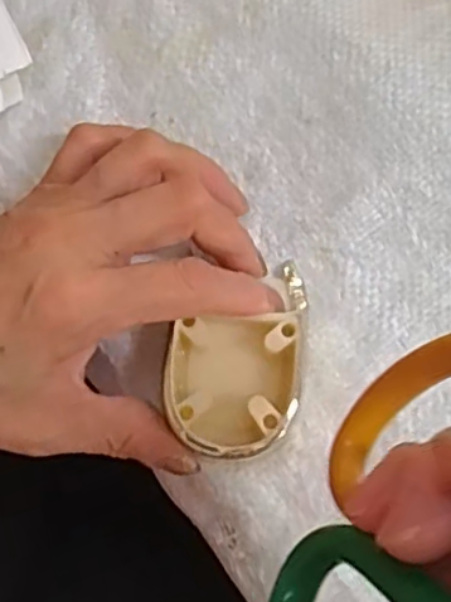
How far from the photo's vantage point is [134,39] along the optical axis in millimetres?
269

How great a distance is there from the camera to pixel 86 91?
269 millimetres

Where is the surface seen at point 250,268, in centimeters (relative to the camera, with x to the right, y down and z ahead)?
(0.9, -1.2, 24.6)

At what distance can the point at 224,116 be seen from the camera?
26.5 cm

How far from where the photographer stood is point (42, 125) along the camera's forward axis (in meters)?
0.268

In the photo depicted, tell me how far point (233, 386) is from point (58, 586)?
0.161m

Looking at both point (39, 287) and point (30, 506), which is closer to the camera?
point (39, 287)

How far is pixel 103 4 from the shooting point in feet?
0.889

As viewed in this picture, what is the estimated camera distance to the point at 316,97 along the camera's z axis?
260mm

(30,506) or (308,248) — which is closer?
(308,248)

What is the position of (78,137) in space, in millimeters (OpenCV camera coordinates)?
(-51, -58, 246)

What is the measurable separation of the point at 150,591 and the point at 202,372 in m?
0.152

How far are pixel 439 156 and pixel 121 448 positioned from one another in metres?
0.153

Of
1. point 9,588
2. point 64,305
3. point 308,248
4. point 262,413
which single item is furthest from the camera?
point 9,588

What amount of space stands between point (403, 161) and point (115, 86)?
11.5 cm

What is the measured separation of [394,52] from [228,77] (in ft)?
0.213

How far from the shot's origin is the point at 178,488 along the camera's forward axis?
278 mm

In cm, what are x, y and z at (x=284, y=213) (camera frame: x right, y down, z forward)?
(2.2, -3.4, 26.6)

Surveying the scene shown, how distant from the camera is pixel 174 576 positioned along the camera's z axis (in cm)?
35.9

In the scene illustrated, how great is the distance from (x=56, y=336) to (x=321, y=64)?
14.0cm

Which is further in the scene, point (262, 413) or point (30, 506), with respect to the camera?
point (30, 506)

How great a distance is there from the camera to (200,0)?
26.6 cm

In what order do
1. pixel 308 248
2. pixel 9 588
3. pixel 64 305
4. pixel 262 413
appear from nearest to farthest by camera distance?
1. pixel 64 305
2. pixel 262 413
3. pixel 308 248
4. pixel 9 588
